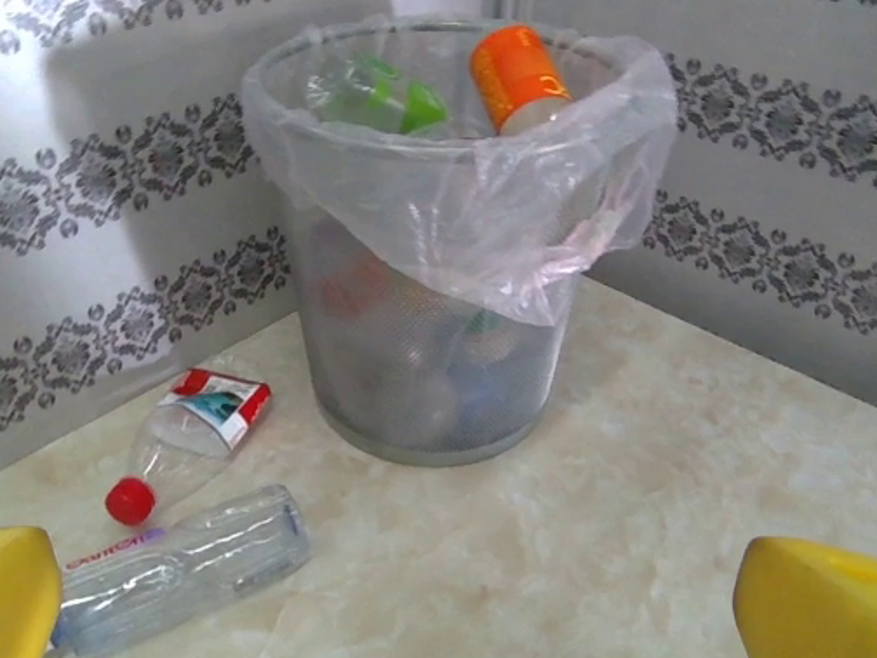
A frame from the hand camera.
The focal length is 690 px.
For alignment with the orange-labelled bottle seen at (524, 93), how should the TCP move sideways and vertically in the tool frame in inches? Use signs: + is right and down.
[3.6, -0.1]

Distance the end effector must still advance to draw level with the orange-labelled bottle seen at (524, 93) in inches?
17.0

